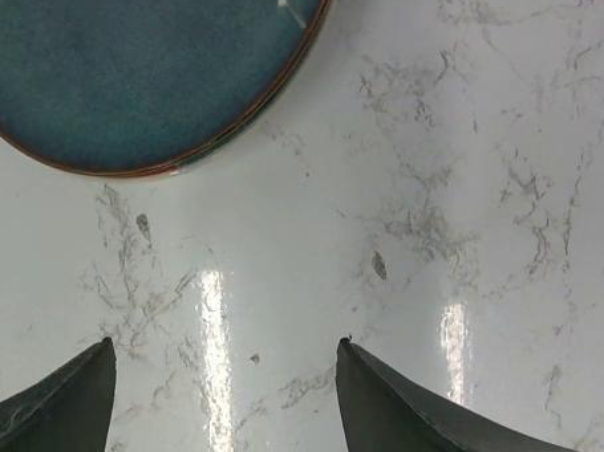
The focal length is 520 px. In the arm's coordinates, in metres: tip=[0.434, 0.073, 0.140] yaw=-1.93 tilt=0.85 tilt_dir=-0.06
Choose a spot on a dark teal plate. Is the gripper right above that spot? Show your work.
Dark teal plate: pixel (108, 69)
Where the gripper would land: (303, 307)
Offset right in the picture ~ -0.094 m
Offset up in the picture ~ 0.122 m
Picture right, in the arm's axes = (cos(yaw), sin(yaw)) = (cos(-1.93), sin(-1.93)) = (-0.352, -0.936)
Picture up, in the arm's axes = (-sin(yaw), cos(yaw)) = (0.936, -0.352)
Move = offset right * picture right + offset up * picture up = -0.094 * (-0.352, -0.936) + 0.122 * (0.936, -0.352) = (0.147, 0.045) m
Goal = tip + move = (0.434, 0.073) + (0.147, 0.045) = (0.581, 0.118) m
Distance to move = sqrt(0.147**2 + 0.045**2) = 0.154 m
Lined up (within 0.02 m)? 0.154 >= 0.02, so no
